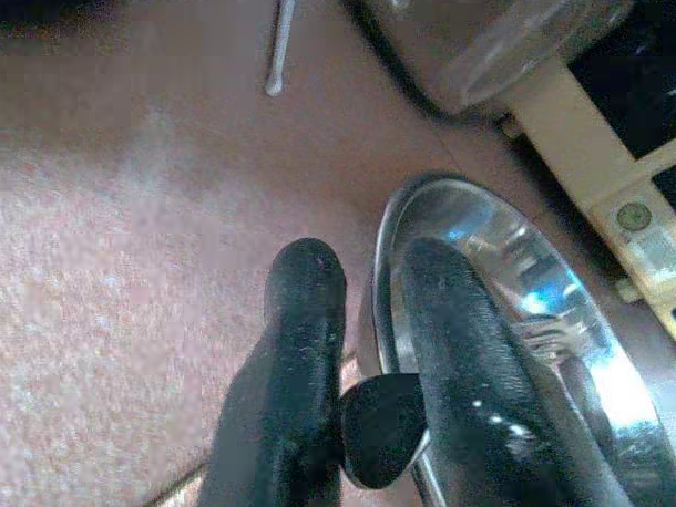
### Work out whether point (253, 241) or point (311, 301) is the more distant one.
point (253, 241)

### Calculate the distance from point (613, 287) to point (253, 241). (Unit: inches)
about 11.8 in

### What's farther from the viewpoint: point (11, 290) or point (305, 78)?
point (305, 78)

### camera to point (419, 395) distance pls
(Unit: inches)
about 3.3 in

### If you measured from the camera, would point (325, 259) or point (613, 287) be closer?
point (325, 259)

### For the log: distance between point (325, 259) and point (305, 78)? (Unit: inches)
about 4.4 in

